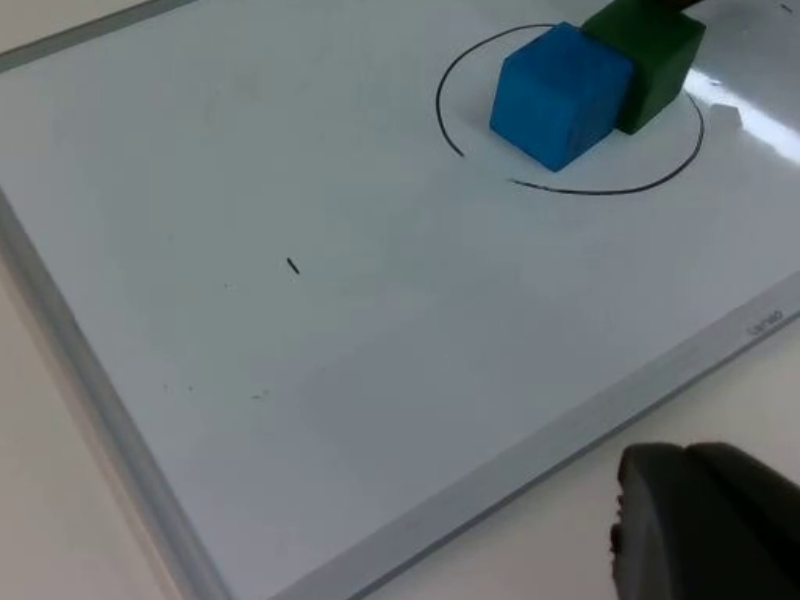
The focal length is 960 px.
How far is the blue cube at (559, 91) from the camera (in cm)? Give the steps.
Physical size ≈ 6.7 cm
Edges: (525, 151), (590, 39)
Size in pixels = sqrt((590 - 525)^2 + (151 - 39)^2) = 129 px
Depth = focal length * physical size / size in pixels = 960 * 6.7 / 129 = 49.9 cm
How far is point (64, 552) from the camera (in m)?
0.390
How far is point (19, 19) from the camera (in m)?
0.619
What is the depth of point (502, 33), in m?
0.599
